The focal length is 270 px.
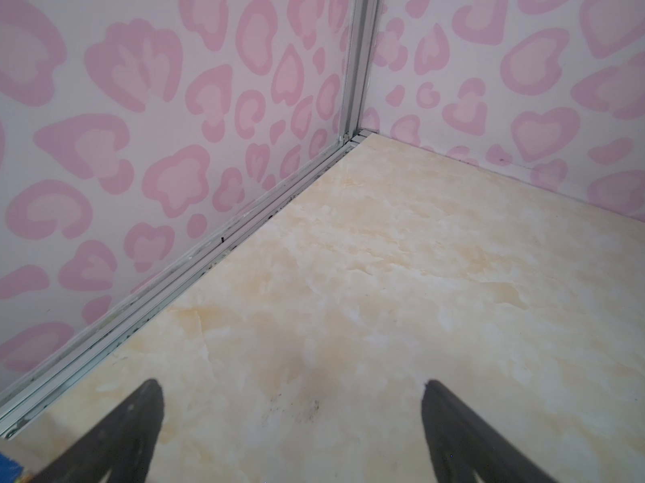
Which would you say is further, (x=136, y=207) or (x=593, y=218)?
(x=593, y=218)

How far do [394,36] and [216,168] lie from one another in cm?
36.2

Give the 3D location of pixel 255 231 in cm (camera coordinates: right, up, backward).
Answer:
(-8.7, 1.2, -33.6)

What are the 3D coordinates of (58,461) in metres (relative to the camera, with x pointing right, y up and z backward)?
(-0.060, -0.047, -0.054)

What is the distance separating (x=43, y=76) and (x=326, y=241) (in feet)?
0.94

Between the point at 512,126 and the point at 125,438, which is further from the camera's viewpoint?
the point at 512,126

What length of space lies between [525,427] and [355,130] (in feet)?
1.64

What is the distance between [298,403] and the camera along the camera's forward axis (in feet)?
0.71

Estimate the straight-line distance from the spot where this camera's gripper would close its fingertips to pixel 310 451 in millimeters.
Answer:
139

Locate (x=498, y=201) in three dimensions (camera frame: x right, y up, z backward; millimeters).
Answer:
(240, 53, -412)

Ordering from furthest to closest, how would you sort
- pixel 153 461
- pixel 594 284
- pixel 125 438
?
pixel 594 284 → pixel 153 461 → pixel 125 438

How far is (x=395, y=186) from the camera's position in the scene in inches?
16.54

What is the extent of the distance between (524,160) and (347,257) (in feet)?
1.13

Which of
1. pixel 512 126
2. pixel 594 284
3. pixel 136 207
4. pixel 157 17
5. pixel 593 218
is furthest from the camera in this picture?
pixel 512 126

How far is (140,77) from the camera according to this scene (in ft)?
0.75

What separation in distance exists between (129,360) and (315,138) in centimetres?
43.5

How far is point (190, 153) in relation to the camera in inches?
12.02

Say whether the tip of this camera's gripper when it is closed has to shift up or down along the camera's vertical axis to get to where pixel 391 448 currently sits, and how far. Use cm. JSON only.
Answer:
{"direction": "down", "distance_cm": 9.0}

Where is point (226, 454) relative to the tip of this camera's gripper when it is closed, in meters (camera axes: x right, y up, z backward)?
(-0.057, -0.094, -0.096)

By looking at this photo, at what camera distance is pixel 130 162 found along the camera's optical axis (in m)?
0.25

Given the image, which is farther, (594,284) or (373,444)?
(594,284)

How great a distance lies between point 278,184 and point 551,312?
386 mm

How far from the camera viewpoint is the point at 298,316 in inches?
10.48

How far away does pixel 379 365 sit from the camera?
0.24 meters

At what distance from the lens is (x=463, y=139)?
49.2cm

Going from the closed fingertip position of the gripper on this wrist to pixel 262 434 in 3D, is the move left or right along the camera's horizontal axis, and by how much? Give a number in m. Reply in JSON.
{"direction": "left", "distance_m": 0.033}

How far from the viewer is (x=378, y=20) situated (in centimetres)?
45.7
